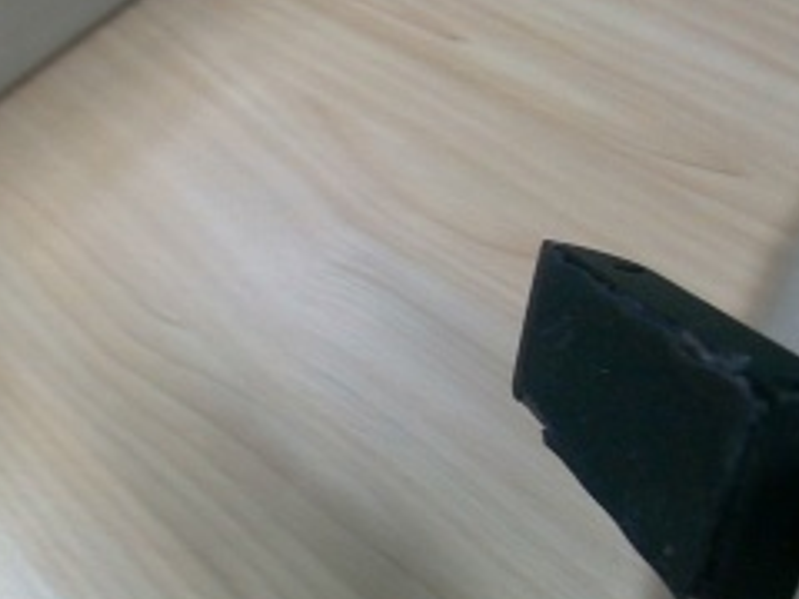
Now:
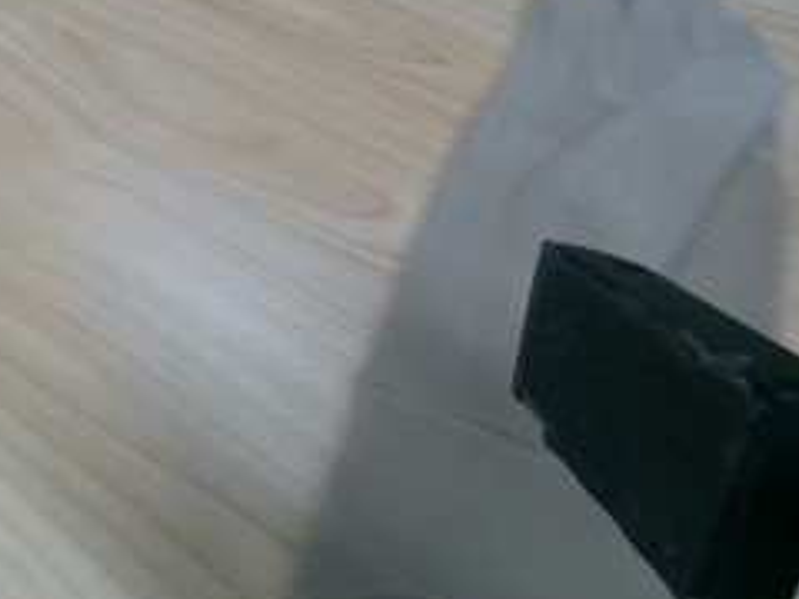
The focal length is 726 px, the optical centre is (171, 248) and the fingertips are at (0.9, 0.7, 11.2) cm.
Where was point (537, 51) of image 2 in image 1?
out of view
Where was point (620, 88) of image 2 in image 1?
out of view
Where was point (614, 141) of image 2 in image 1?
out of view
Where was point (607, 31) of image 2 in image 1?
out of view
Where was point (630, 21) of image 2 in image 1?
out of view
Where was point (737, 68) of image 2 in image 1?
out of view
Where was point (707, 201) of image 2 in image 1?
out of view
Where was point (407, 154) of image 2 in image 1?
[704, 278]
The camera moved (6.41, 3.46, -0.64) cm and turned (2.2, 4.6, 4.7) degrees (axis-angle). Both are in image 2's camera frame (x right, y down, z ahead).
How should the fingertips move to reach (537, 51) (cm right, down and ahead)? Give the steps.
Same point in image 1: out of view, so can't triangulate
Estimated depth ≈ 22.3 cm
Right of the camera = (x − centre x) × depth ÷ focal length = (537 − 171) × 22.3 ÷ 726 = 11.2 cm
Down from the camera = (y − centre y) × depth ÷ focal length = (51 − 248) × 22.3 ÷ 726 = -6.1 cm
From the fingertips = (right, down, depth) − fingertips = (11.2, -6.1, 22.3) − (0.9, 0.7, 11.2) = (10.3, -6.8, 11.1) cm
If I closed now, would that point be between the fingertips? no
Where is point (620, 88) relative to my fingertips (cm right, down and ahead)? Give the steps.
Same point in image 1: out of view, so can't triangulate
Estimated depth ≈ 20.4 cm
Right of the camera = (x − centre x) × depth ÷ focal length = (620 − 171) × 20.4 ÷ 726 = 12.6 cm
Down from the camera = (y − centre y) × depth ÷ focal length = (88 − 248) × 20.4 ÷ 726 = -4.5 cm
From the fingertips = (right, down, depth) − fingertips = (12.6, -4.5, 20.4) − (0.9, 0.7, 11.2) = (11.7, -5.2, 9.2) cm
If I closed now, would that point be between the fingertips? no
